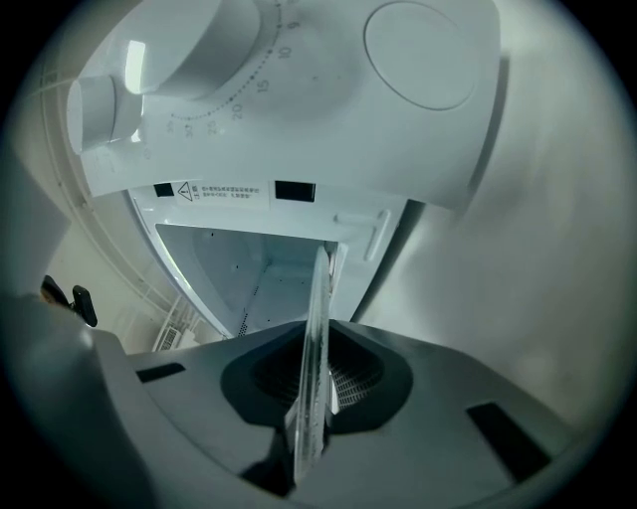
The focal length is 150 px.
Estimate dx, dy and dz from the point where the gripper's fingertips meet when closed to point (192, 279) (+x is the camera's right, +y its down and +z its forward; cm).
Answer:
(-15.8, -1.6, 5.3)

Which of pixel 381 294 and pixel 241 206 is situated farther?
pixel 381 294

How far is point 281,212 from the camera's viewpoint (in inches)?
3.46

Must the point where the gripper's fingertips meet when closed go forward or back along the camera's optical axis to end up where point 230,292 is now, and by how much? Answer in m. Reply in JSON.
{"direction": "forward", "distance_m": 0.163}

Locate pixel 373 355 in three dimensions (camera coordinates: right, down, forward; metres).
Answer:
(0.026, 0.051, 0.063)

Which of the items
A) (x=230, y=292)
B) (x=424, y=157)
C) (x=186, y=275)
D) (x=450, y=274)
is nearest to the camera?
(x=424, y=157)

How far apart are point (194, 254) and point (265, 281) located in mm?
258

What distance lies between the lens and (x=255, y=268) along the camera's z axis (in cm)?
38.9

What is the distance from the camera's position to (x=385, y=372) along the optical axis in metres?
0.051

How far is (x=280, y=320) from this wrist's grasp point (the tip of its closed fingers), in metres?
0.269

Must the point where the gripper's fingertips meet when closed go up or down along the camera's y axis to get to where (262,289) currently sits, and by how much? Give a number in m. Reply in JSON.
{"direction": "down", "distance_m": 0.050}

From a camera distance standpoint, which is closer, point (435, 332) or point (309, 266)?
point (435, 332)

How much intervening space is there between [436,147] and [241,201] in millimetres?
97

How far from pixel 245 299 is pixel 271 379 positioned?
30.8 centimetres

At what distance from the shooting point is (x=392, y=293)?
12.5 centimetres

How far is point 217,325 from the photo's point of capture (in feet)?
0.767

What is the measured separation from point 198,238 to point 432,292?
253mm

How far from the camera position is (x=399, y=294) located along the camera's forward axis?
0.115 metres

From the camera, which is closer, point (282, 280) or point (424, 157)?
point (424, 157)

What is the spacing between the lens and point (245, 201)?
8.4cm

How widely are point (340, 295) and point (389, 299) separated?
46 mm

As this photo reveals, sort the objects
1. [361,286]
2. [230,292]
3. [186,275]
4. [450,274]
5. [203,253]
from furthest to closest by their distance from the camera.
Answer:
[230,292] → [203,253] → [186,275] → [361,286] → [450,274]

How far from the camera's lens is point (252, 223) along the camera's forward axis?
3.69 inches

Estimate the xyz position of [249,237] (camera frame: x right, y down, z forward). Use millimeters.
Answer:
(-172, -36, 345)

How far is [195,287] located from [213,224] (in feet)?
0.434

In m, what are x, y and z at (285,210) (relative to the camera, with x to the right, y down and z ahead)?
(-0.021, -0.025, 0.087)

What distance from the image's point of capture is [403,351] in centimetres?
6.1
